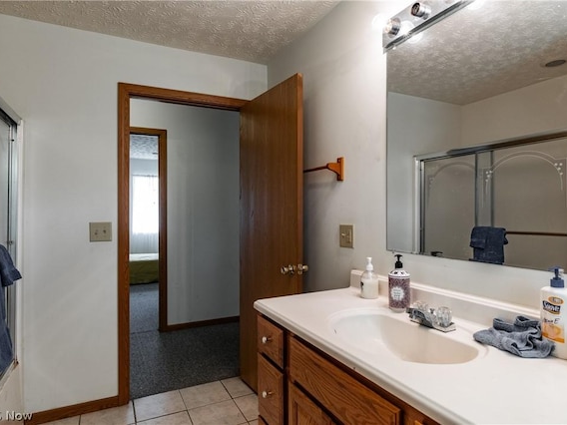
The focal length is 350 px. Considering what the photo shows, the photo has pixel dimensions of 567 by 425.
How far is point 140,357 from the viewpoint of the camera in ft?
9.61

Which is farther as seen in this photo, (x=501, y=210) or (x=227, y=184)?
(x=227, y=184)

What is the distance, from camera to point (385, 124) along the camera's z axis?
1.55 m

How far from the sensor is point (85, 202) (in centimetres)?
217

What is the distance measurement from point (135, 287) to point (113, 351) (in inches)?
149

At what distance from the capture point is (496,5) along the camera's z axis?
1.13m

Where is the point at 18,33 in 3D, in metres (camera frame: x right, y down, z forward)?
(-1.50, -1.01, 2.04)

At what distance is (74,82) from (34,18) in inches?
14.7

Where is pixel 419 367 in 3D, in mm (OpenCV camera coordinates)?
(316, 360, 811)

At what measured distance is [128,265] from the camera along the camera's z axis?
2.25m

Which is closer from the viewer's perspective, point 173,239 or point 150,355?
point 150,355

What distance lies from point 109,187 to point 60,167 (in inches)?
11.0

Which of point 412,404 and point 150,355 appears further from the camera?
point 150,355

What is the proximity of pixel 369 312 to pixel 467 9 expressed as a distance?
1132 millimetres

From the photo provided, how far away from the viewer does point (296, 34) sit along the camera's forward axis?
2196 millimetres

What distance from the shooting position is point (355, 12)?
1738 mm

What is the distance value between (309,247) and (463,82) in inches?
48.3

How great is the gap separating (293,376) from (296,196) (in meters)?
0.97

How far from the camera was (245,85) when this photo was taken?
8.61 feet

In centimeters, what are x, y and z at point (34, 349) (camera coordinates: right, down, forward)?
(-143, 79, 207)

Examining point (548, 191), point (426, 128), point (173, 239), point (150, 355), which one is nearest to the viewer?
point (548, 191)

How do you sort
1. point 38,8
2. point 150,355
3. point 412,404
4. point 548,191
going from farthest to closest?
point 150,355
point 38,8
point 548,191
point 412,404

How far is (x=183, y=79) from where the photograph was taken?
2.42 m
